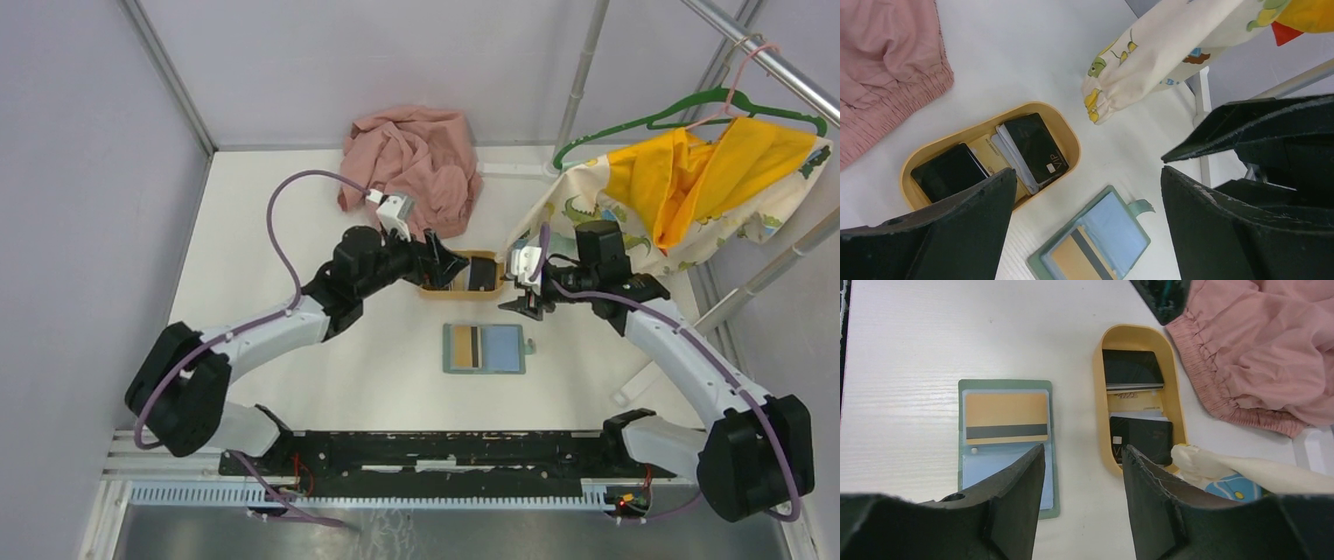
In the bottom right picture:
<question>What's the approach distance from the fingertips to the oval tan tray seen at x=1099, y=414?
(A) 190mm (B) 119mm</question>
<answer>(B) 119mm</answer>
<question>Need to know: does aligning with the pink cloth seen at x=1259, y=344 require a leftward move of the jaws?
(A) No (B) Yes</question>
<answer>(A) No</answer>
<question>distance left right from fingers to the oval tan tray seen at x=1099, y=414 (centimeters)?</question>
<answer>right: 1.8cm</answer>
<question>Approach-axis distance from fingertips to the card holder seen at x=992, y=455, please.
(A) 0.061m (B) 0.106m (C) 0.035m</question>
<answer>(A) 0.061m</answer>
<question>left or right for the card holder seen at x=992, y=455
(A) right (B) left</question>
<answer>(B) left</answer>
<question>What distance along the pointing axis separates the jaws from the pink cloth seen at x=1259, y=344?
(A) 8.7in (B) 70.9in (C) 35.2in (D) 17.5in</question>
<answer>(A) 8.7in</answer>
